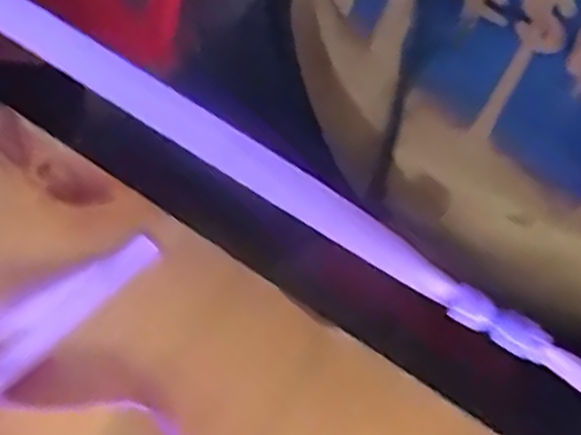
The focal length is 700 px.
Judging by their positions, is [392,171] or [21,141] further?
[392,171]

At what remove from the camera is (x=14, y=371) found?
0.885 ft

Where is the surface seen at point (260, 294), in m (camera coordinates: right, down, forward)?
(-0.011, 0.029, 0.272)

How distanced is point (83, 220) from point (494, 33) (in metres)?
0.18

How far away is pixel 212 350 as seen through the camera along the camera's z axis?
0.27m

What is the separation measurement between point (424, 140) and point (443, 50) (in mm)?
46

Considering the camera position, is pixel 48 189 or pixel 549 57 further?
pixel 48 189

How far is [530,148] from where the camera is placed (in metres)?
0.26

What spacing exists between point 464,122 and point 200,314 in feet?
0.42

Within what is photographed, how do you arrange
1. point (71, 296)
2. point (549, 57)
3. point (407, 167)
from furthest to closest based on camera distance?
point (407, 167)
point (71, 296)
point (549, 57)

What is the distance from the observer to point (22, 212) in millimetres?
293

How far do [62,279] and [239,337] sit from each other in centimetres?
7.1

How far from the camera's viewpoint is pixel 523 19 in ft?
0.79

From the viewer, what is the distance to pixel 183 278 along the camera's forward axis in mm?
275

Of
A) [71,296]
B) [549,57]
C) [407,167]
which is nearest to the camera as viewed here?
[549,57]

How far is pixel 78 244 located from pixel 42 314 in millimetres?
29

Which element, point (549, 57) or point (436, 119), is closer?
point (549, 57)

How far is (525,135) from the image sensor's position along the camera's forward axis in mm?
258

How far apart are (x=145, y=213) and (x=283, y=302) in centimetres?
6.6

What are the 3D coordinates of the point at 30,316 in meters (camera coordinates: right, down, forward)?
(-0.095, 0.036, 0.275)

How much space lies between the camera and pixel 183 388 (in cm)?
26.7

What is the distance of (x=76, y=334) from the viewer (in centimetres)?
27.2

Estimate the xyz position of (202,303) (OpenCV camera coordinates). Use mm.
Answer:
(-32, 32, 273)
